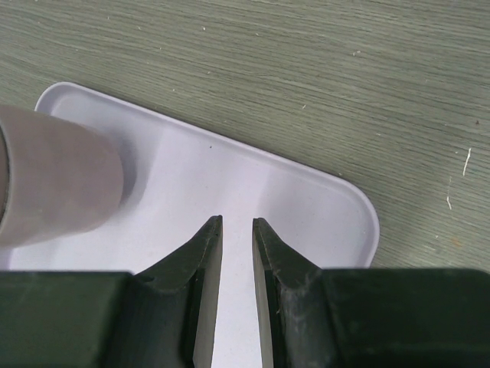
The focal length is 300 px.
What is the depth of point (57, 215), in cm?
17.9
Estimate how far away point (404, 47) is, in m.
0.190
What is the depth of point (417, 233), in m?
0.188
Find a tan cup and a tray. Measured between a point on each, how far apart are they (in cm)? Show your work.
Tan cup: pixel (62, 179), depth ≈ 17.5 cm
Tray: pixel (187, 174), depth ≈ 23.7 cm
Gap across the image ≈ 6.3 cm
Depth gap = 23.7 − 17.5 = 6.2 cm
Straight-line distance = √(gap across the image² + depth gap²) = √(6.3² + 6.2²) = 8.8 cm
